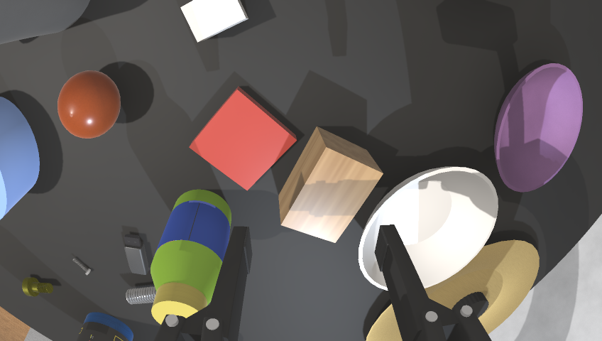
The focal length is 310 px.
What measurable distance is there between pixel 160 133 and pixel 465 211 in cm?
25.3

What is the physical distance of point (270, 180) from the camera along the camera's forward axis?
219 mm

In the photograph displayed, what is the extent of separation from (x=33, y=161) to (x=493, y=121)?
377 mm

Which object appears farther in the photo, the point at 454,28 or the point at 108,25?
the point at 454,28

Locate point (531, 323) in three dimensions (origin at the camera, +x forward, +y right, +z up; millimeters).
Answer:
(389, 413, -274)

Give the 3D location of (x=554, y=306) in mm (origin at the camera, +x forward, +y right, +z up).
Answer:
(370, 447, -240)

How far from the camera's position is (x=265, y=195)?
0.224 m

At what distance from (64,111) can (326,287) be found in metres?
0.261

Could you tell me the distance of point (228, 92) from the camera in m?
0.186

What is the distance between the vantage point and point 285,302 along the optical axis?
0.938 ft

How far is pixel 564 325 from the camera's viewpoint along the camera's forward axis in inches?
13.14

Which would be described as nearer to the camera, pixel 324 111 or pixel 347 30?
pixel 347 30

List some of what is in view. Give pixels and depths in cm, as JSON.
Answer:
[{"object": "bottle", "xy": [190, 254], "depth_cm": 15.8}, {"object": "plug", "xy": [135, 254], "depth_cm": 22.7}, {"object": "block", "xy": [327, 186], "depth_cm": 18.4}, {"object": "bowl", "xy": [434, 222], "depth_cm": 25.2}, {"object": "ball", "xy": [89, 104], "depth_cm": 14.0}, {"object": "tile", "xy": [243, 139], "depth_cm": 19.2}]

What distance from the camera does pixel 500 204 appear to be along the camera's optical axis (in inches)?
10.21

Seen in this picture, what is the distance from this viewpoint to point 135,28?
15.8 centimetres

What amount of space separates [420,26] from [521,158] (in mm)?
157

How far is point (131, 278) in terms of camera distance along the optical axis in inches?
9.97

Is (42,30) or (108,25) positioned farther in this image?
(108,25)
